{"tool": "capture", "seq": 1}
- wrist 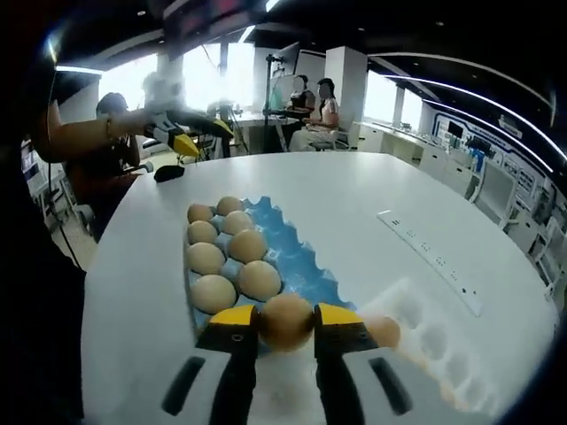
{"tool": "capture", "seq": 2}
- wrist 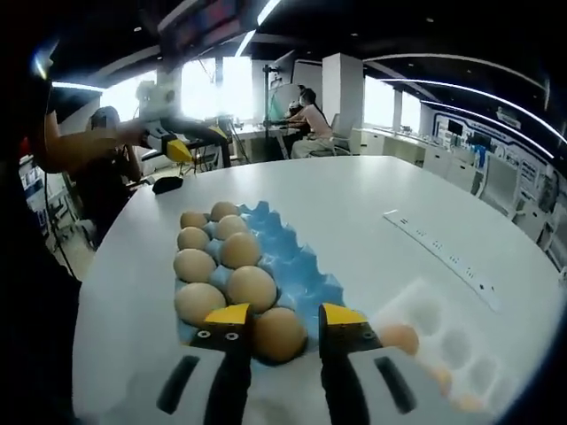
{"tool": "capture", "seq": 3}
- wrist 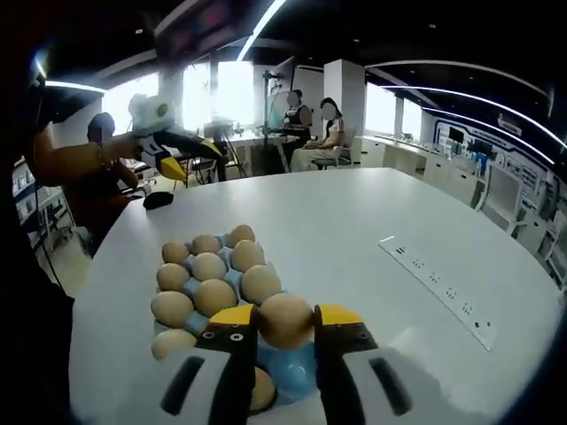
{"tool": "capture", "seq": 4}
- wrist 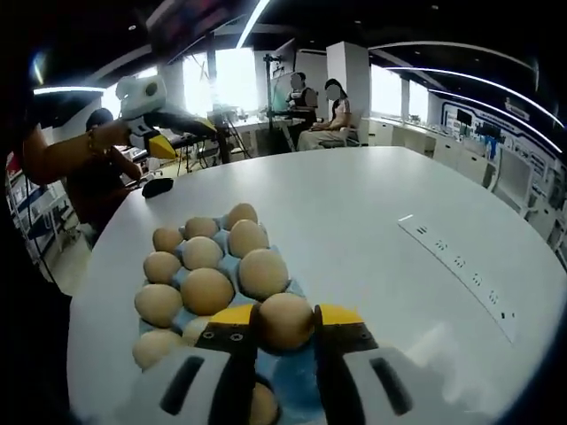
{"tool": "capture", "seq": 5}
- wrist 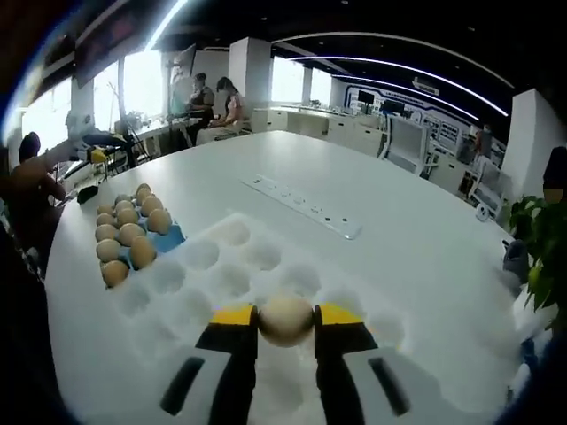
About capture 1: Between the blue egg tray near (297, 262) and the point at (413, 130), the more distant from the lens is the point at (413, 130).
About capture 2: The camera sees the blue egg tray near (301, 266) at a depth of 190 millimeters.
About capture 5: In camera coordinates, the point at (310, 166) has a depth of 551 millimeters.
